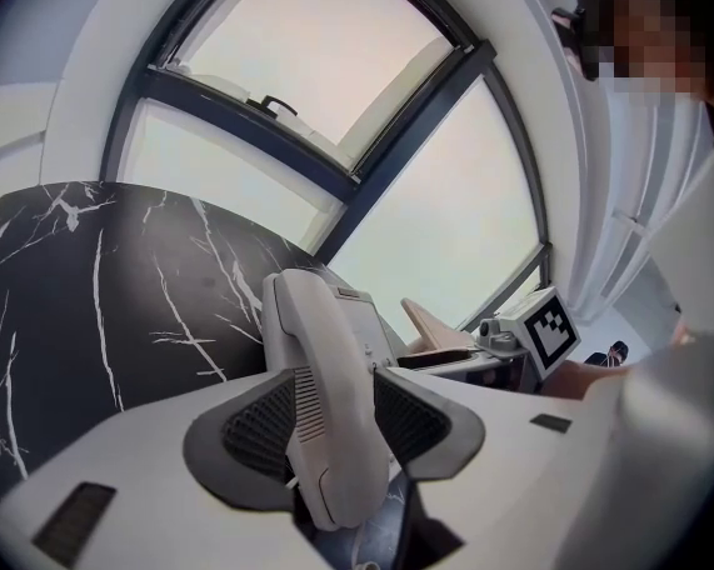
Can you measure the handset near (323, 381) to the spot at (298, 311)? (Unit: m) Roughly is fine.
Roughly 0.05 m
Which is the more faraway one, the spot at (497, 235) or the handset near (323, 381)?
The spot at (497, 235)
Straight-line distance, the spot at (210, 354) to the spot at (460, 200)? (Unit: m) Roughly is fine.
Roughly 1.11 m
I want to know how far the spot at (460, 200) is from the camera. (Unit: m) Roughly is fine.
Roughly 0.87 m
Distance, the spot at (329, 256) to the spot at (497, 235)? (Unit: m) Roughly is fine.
Roughly 1.14 m
